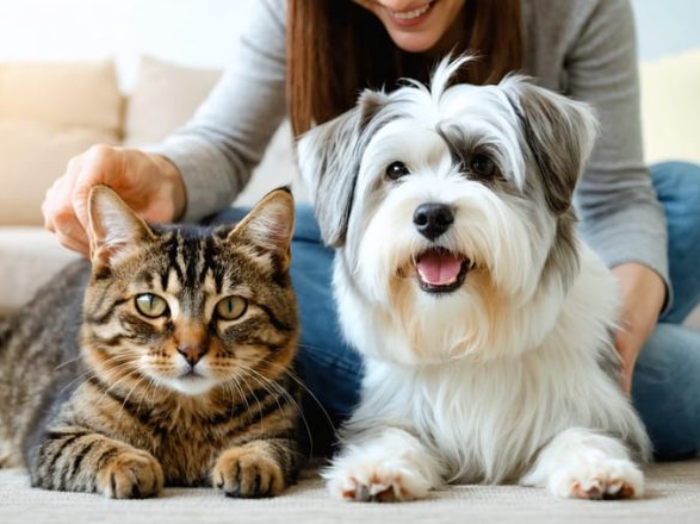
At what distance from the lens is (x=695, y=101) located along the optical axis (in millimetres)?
4149

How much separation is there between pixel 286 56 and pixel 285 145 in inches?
68.4

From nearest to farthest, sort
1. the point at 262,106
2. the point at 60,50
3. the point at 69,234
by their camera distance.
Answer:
the point at 69,234 → the point at 262,106 → the point at 60,50

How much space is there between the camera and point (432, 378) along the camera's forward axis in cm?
184

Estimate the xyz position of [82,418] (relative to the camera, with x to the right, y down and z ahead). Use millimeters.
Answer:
(-469, 275, 1781)

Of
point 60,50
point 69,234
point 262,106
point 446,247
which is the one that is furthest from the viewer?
point 60,50

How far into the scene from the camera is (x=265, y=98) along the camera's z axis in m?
2.42

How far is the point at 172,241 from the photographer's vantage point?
1800mm

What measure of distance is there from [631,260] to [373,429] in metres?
0.67

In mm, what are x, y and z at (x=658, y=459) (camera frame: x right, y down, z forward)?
(684, 437, 2268)

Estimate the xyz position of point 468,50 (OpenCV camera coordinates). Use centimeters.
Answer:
(24, -43, 209)

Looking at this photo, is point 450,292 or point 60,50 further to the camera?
point 60,50

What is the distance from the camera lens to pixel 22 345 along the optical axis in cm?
230

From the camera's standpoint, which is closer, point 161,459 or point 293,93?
point 161,459

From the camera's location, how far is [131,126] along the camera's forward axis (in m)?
4.17

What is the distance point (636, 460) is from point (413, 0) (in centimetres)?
96

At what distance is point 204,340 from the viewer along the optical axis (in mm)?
1679

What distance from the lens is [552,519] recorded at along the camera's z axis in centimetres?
144

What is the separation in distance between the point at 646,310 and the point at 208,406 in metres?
0.89

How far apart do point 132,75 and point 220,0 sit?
516 mm

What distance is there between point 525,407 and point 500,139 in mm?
478

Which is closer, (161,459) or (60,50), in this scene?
(161,459)

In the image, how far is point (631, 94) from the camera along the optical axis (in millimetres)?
2275
